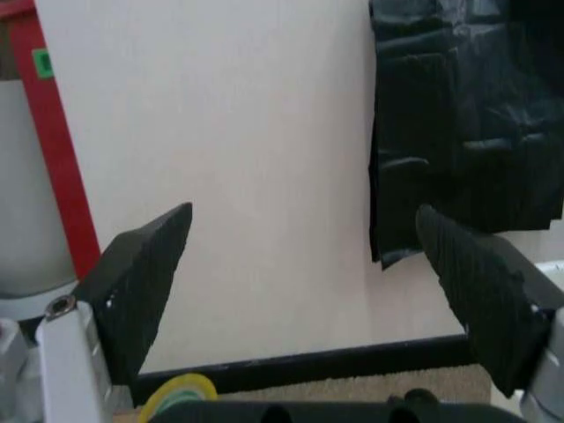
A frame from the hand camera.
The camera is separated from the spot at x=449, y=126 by 0.390 m.
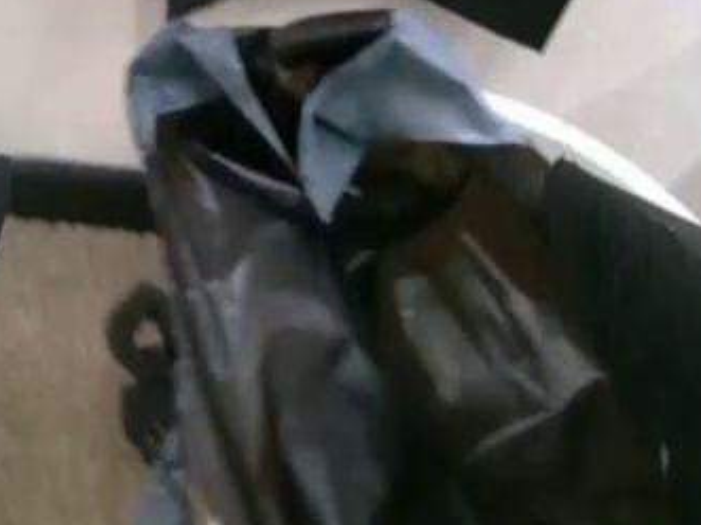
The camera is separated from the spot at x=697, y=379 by 0.107 m.
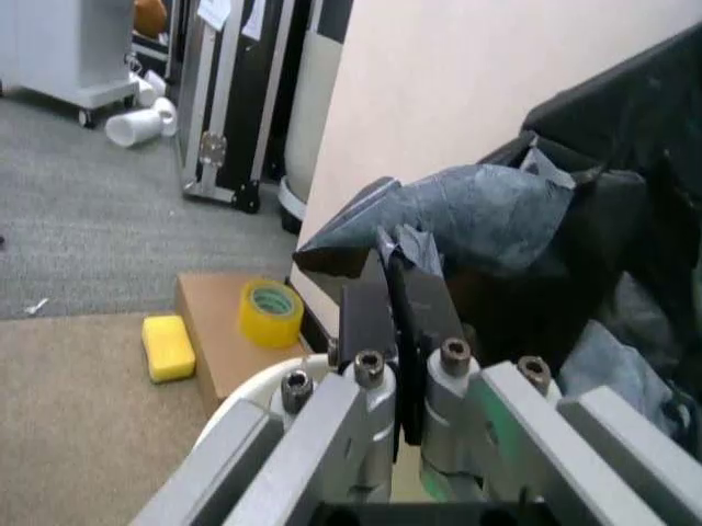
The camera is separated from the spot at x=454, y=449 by 0.088 m.
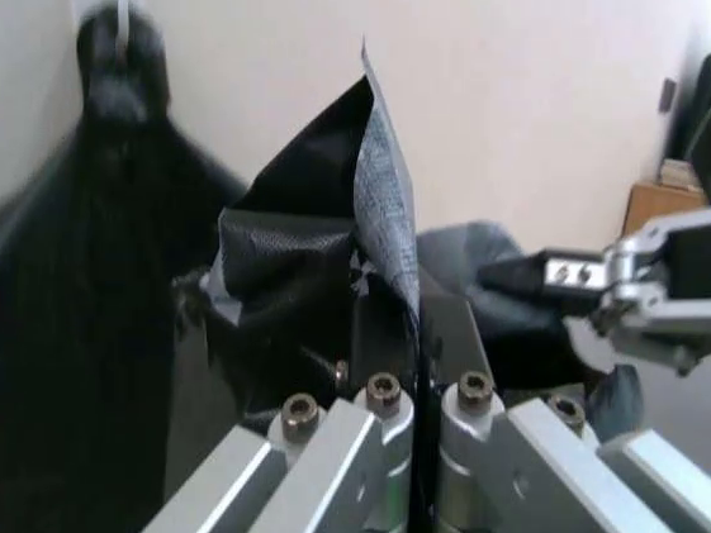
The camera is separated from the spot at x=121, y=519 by 0.362 m.
